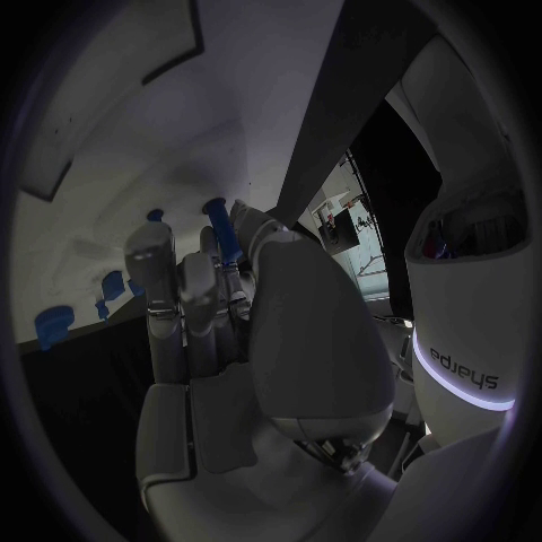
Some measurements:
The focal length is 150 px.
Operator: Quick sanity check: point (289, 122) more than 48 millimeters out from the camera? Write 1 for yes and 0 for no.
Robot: 1
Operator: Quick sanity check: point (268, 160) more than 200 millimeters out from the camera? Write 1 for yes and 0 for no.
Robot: 0
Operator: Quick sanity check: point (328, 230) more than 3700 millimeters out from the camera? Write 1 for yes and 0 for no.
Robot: 0
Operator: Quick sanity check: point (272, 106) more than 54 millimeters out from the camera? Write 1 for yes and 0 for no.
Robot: 1
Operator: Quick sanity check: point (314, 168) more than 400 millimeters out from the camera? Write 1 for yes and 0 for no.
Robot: 0
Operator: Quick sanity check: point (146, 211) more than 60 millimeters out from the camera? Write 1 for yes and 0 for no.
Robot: 1
